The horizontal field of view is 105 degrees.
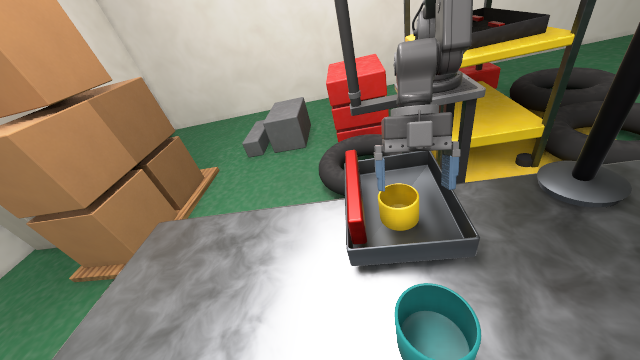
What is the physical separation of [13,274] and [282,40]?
3.424 metres

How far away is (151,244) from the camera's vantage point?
0.597 m

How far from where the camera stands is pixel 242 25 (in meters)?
3.111

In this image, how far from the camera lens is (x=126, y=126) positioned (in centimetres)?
167.4

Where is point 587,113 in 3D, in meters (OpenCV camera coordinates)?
(1.821, -0.453, 1.688)

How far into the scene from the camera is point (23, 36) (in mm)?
1208

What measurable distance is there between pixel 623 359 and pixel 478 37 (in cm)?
148.1

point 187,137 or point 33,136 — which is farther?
point 187,137

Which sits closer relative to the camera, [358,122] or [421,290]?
[421,290]

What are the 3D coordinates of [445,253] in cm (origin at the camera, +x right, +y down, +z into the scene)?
(19.7, 11.5, 38.9)

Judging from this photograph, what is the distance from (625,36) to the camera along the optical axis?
291.0 centimetres

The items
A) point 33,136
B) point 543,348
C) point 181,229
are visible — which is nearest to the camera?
point 543,348

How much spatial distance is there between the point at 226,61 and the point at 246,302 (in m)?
3.664

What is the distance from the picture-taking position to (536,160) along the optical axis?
1.563m

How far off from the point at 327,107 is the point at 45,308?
3093mm

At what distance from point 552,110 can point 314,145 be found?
177.1 cm

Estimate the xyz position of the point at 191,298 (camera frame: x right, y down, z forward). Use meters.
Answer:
(-0.233, 0.215, 0.450)

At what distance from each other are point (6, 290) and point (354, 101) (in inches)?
112.10

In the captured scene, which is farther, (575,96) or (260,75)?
(260,75)

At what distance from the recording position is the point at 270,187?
2.107m

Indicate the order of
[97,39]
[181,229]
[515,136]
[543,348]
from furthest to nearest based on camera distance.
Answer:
[97,39] → [515,136] → [181,229] → [543,348]

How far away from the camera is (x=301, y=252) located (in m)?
0.475

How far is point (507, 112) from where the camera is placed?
1.632 metres
